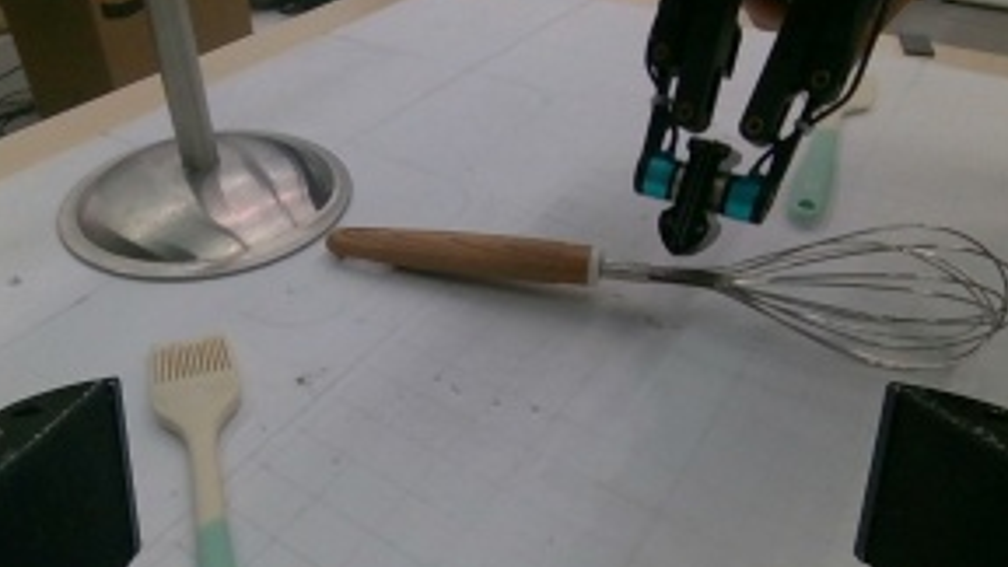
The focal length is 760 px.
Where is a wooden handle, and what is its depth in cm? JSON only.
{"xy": [449, 253], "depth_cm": 32.8}
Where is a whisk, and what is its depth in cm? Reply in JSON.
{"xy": [901, 295], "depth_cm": 33.1}
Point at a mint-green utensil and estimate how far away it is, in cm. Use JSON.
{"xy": [194, 376], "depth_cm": 28.5}
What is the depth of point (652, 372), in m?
0.294
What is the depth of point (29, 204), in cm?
39.6
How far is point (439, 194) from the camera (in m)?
0.397
